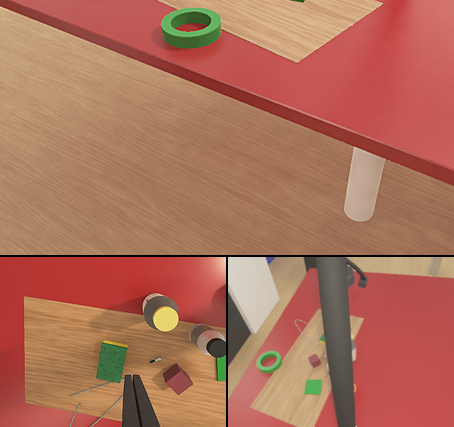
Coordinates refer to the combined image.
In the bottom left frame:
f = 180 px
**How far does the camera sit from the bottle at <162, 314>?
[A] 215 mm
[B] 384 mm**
A

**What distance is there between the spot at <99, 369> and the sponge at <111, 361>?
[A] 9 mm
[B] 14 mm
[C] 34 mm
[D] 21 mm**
C

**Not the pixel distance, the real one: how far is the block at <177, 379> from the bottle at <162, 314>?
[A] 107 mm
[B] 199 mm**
B

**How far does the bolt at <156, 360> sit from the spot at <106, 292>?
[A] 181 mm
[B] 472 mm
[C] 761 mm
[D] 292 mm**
A

